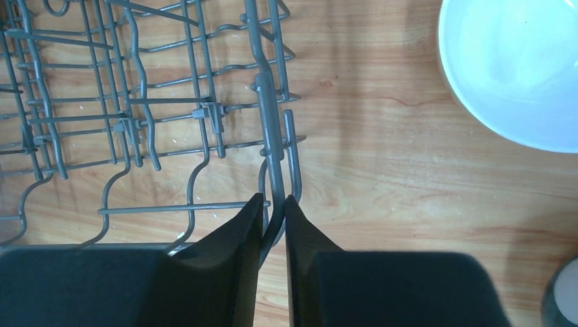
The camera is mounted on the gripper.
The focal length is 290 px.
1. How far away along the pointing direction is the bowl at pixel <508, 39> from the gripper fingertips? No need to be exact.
9 centimetres
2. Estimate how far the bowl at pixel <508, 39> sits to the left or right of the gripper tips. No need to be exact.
right by 14 centimetres
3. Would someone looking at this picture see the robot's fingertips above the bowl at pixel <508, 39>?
no
